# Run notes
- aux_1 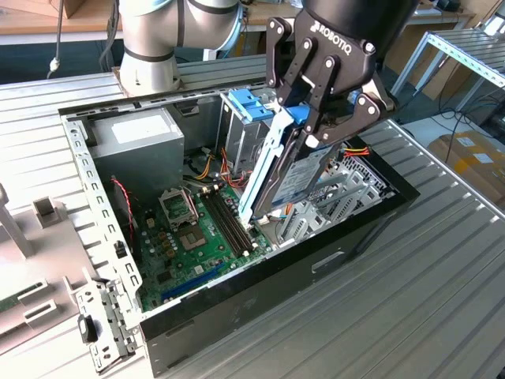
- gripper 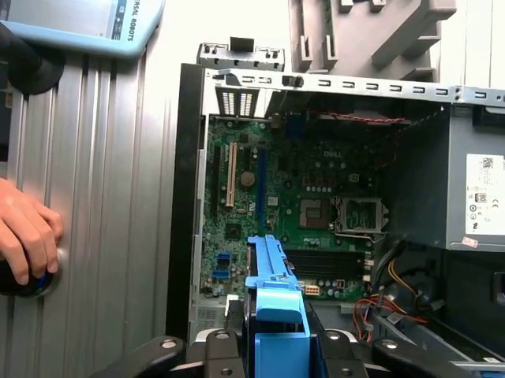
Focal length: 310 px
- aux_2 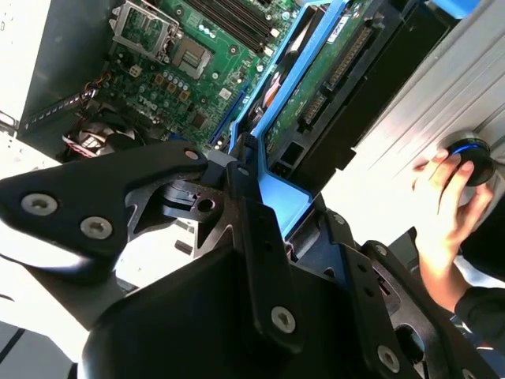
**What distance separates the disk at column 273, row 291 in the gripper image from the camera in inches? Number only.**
5.0

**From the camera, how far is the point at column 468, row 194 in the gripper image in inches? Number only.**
11.7

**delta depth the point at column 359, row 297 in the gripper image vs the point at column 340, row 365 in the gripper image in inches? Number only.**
13.5

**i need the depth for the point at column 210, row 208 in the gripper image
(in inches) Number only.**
16.7

